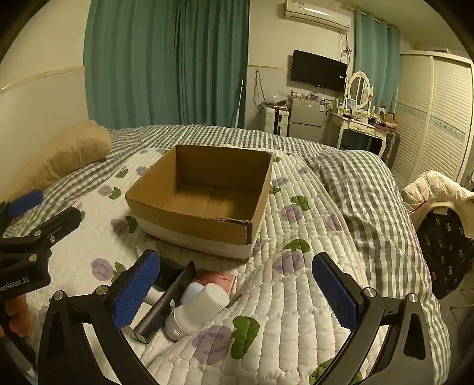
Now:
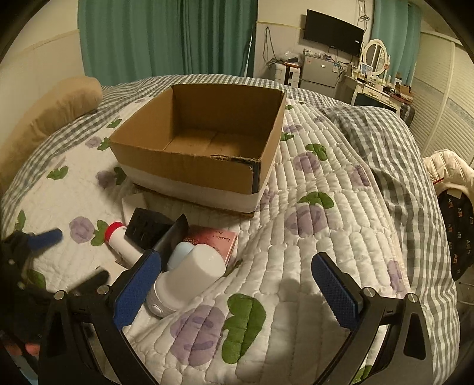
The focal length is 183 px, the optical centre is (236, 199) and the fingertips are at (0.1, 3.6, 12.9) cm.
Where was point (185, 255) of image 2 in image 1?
[197, 293]
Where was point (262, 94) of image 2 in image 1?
[253, 157]
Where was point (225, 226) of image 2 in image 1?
[225, 269]
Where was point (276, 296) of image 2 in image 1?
[266, 315]
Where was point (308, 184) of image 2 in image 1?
[292, 233]
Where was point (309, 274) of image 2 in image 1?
[290, 300]
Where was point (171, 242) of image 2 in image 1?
[183, 282]
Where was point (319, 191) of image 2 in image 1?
[300, 238]
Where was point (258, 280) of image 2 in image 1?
[253, 307]
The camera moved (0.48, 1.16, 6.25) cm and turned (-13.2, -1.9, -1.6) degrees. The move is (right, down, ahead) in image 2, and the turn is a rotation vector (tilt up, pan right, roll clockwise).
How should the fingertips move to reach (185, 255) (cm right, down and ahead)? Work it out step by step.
Match in image 1: (197, 293)
Lens distortion: too large to triangulate
Estimated depth ≈ 17.5 cm
Right of the camera ≈ -5.2 cm
Down from the camera ≈ 5.8 cm
Offset = (right, down, depth) − fingertips = (-5.2, 5.8, 17.5) − (0.1, 3.6, 12.9) = (-5.3, 2.2, 4.6) cm
Between the fingers? no
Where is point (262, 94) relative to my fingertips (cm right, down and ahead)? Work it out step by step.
Match in image 1: (253, 157)
Lens distortion: too large to triangulate
Estimated depth ≈ 27.2 cm
Right of the camera ≈ 4.4 cm
Down from the camera ≈ -17.6 cm
Offset = (right, down, depth) − fingertips = (4.4, -17.6, 27.2) − (0.1, 3.6, 12.9) = (4.3, -21.2, 14.3) cm
Between the fingers? no
